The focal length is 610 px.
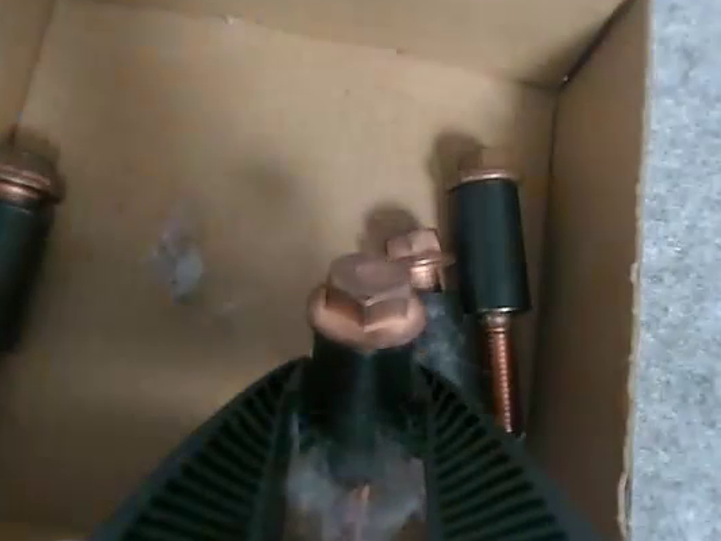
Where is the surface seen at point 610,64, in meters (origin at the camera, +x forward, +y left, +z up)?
(0.162, -0.068, 0.056)

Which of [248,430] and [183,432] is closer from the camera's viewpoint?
[248,430]

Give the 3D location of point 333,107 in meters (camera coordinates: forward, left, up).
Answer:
(0.186, 0.008, 0.050)

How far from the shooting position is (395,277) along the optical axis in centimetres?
10.6

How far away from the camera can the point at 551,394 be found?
0.162 metres

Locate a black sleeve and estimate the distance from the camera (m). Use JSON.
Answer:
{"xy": [355, 405], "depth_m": 0.110}

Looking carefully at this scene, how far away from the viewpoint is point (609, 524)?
126mm

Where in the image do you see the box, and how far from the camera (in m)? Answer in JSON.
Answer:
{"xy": [594, 208], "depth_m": 0.158}

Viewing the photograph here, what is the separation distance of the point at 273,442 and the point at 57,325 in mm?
92

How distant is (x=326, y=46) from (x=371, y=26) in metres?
0.019

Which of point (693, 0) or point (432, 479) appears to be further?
point (693, 0)

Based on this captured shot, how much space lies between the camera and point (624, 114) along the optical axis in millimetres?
151

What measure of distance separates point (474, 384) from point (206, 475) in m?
0.088

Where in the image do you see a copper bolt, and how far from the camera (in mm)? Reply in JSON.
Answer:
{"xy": [364, 307], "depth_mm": 102}

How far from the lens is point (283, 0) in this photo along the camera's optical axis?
6.63 inches

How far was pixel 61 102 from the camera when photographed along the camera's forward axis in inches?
7.05

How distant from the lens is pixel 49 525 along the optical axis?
155 millimetres

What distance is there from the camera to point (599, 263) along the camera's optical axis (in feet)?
0.492

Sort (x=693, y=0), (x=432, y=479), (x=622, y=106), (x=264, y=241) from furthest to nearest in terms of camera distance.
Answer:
1. (x=693, y=0)
2. (x=264, y=241)
3. (x=622, y=106)
4. (x=432, y=479)

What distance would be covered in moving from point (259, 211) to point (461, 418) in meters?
0.095
